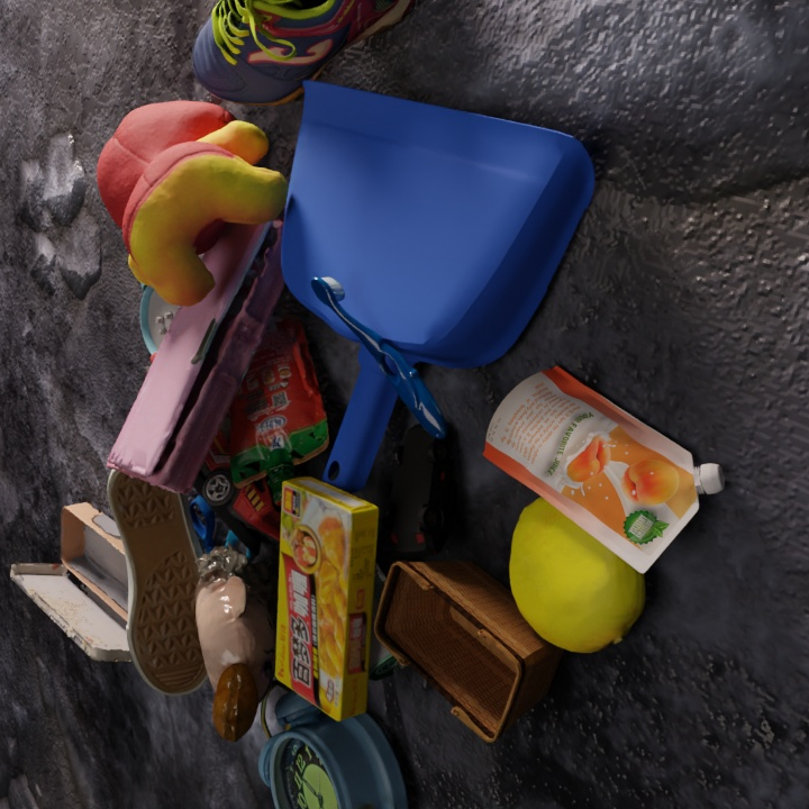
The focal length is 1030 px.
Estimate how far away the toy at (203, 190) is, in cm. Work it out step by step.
Endpoints: (260, 129), (131, 271)
Physical size ≈ 14.7 cm
Size in pixels = √((260 − 131)² + (271 − 129)²) = 192 px
Distance from the camera = focal length × physical size / size in pixels = 1030 × 14.7 / 192 = 78.9 cm
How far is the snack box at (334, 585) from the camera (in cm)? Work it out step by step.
Endpoints: (334, 486), (321, 712)
Physical size ≈ 15.5 cm
Size in pixels = √((334 − 321)² + (712 − 486)²) = 226 px
Distance from the camera = focal length × physical size / size in pixels = 1030 × 15.5 / 226 = 70.6 cm
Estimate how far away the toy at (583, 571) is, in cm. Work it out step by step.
Endpoints: (512, 533), (633, 625)
Physical size ≈ 8.7 cm
Size in pixels = √((633 − 512)² + (625 − 533)²) = 152 px
Distance from the camera = focal length × physical size / size in pixels = 1030 × 8.7 / 152 = 59.0 cm
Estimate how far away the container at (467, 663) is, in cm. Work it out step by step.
Endpoints: (393, 564), (534, 705)
Physical size ≈ 12.6 cm
Size in pixels = √((534 − 393)² + (705 − 564)²) = 199 px
Distance from the camera = focal length × physical size / size in pixels = 1030 × 12.6 / 199 = 65.2 cm
